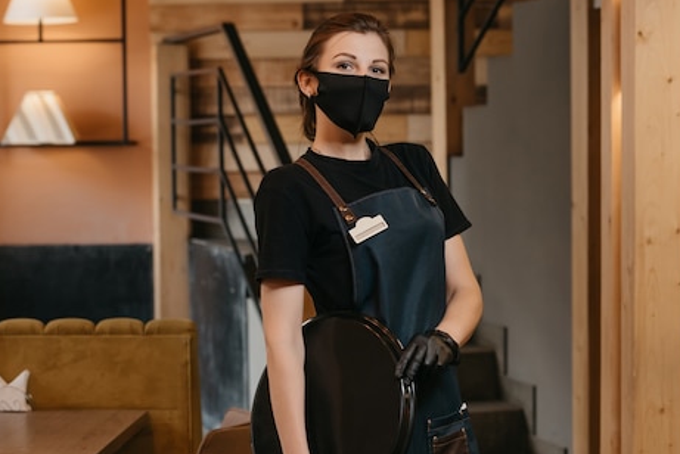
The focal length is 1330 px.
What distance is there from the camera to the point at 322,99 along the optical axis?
2369 mm

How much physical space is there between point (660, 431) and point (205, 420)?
125 inches

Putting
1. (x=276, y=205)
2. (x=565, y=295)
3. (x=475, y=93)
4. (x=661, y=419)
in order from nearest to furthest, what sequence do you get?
(x=276, y=205) < (x=661, y=419) < (x=565, y=295) < (x=475, y=93)

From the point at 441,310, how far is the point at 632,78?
1.62 metres

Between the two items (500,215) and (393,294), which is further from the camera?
(500,215)

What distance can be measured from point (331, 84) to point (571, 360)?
10.7ft

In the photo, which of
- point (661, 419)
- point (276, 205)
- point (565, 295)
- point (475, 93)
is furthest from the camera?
point (475, 93)

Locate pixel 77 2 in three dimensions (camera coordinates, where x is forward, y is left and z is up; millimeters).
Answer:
(7315, 1434, 1229)

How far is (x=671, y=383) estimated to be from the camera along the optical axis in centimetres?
380

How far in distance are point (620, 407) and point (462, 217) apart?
1952mm

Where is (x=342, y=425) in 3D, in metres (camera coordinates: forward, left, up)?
(2.30, -0.01, -0.34)

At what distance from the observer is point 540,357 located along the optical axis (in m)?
5.61

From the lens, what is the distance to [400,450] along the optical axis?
2235 millimetres

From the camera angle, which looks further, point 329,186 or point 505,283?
point 505,283

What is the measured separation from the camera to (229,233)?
582 centimetres

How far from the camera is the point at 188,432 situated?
3.97 m

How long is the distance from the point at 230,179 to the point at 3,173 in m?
1.27

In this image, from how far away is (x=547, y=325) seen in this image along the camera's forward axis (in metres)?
5.58

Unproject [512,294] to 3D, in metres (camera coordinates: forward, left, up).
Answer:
(5.90, -0.77, -0.30)

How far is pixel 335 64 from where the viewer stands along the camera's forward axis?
2365mm

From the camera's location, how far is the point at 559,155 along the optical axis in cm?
552

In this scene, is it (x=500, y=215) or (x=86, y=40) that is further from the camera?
(x=86, y=40)

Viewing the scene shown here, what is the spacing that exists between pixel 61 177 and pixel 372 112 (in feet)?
17.3
